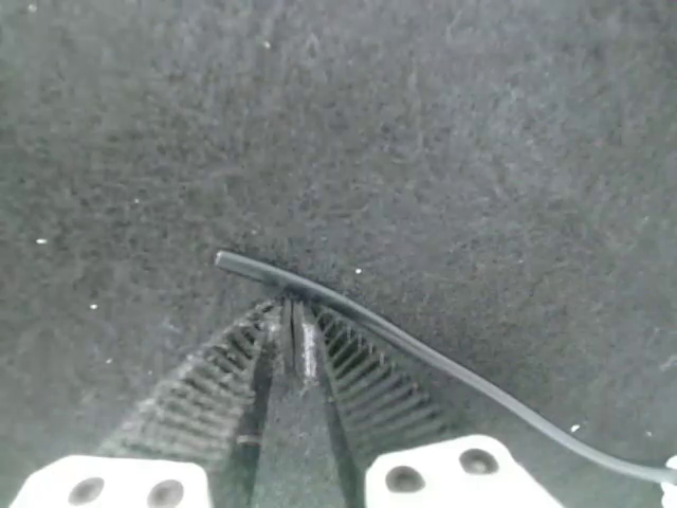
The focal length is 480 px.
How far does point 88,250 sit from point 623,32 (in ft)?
0.42

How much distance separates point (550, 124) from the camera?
10.7 cm

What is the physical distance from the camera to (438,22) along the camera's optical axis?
99mm

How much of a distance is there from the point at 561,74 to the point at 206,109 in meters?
0.08

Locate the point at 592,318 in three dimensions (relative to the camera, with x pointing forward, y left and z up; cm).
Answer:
(12.0, -6.5, -1.8)

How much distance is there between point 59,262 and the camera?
112 millimetres

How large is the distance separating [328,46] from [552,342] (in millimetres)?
89

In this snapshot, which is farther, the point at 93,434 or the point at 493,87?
the point at 93,434

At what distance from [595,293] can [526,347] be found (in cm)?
2.1

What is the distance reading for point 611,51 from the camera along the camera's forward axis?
10.3 centimetres

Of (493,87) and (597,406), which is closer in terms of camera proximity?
(493,87)

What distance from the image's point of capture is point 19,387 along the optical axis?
0.12m

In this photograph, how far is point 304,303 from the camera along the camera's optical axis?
11.5 centimetres

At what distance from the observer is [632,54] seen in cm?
10.3

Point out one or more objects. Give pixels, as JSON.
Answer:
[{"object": "black cable", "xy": [423, 356]}]

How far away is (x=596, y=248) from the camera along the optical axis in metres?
0.12

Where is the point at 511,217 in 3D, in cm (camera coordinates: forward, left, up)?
(11.3, -4.2, 0.7)
